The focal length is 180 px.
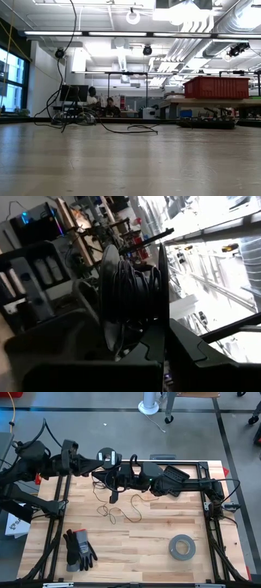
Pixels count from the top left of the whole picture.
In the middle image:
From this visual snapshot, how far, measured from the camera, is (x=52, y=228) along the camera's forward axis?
2.25 m

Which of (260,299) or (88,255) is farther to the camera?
(260,299)

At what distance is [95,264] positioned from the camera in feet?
7.11

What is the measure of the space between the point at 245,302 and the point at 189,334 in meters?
3.91

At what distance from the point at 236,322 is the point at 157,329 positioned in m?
0.71

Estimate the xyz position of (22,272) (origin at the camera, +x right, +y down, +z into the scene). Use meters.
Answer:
(-0.080, -0.016, 0.138)

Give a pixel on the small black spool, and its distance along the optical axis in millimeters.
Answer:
(131, 299), 119 millimeters

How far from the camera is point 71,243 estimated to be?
2077 mm

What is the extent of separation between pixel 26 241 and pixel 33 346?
8.377 feet

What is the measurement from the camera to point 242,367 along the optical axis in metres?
0.03

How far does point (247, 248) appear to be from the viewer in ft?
7.33

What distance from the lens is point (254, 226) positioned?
1.45 meters

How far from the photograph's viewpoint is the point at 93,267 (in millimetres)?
2121

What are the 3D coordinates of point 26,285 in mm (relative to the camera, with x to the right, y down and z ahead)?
(-77, -7, 138)

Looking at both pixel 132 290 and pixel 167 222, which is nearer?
pixel 132 290

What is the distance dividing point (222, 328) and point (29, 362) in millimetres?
698

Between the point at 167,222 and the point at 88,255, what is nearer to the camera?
the point at 88,255

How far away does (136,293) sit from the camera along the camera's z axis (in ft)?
0.39
